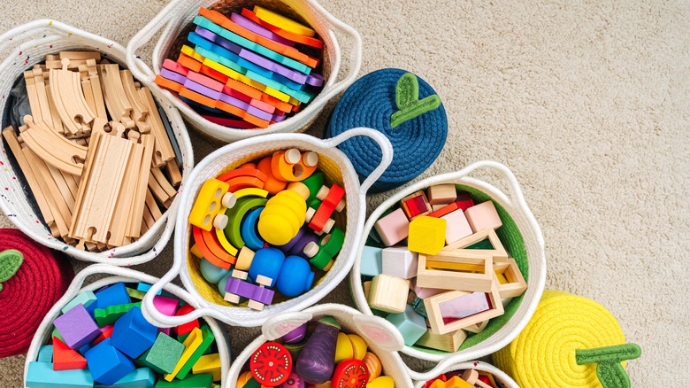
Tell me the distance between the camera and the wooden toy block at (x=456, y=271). About 93.3 centimetres
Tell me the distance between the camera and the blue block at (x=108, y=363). About 85.2 centimetres
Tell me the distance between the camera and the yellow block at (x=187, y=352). About 87.8 centimetres
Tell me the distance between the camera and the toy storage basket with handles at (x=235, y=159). About 91.0 centimetres
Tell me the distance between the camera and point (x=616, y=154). About 107.3 centimetres
